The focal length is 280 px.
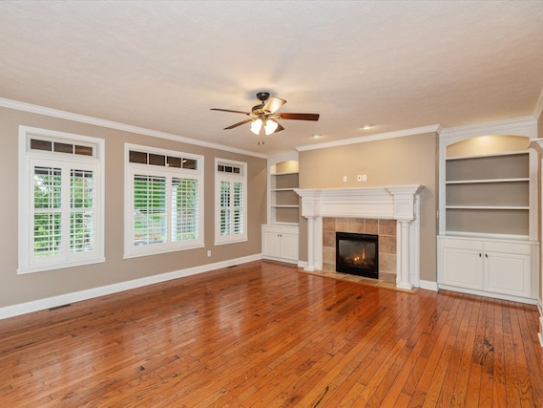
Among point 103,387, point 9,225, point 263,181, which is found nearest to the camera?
point 103,387

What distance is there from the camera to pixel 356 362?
2.67m

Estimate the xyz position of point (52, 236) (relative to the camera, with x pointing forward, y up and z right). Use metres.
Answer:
(3.87, -0.45, -3.08)

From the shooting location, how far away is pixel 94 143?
438cm

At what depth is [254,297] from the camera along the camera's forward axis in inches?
174

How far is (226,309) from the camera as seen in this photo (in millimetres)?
3931

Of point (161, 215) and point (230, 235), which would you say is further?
point (230, 235)

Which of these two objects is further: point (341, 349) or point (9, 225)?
point (9, 225)

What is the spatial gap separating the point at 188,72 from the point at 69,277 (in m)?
3.43

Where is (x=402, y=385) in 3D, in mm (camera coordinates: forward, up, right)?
(2351, -1468, 1053)

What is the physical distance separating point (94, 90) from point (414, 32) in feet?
10.8

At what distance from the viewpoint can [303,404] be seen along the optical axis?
2101 mm

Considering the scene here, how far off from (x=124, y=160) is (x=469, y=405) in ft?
16.9

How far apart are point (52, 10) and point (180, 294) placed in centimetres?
382

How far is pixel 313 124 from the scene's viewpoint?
467 cm

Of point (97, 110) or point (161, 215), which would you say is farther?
point (161, 215)

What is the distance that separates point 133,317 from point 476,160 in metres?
5.88

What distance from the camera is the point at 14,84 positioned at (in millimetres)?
3019

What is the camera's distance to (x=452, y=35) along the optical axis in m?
2.28

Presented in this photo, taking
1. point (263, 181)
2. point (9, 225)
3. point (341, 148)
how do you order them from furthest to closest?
point (263, 181) > point (341, 148) > point (9, 225)

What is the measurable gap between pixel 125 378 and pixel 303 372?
4.98 ft

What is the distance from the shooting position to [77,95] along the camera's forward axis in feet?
10.9

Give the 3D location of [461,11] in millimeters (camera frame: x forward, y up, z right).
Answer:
(2005, 1313, 1296)
